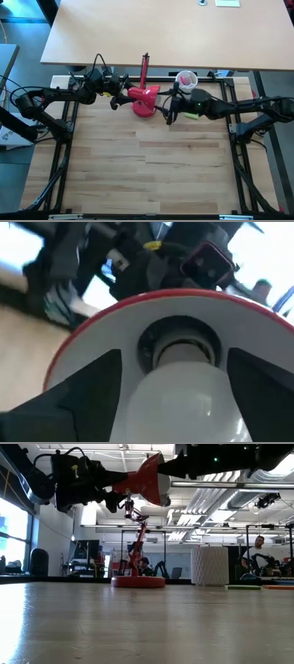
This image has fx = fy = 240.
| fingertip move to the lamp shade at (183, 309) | right: 1 cm, up: 2 cm, forward: 2 cm |
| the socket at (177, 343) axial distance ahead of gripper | 2 cm |
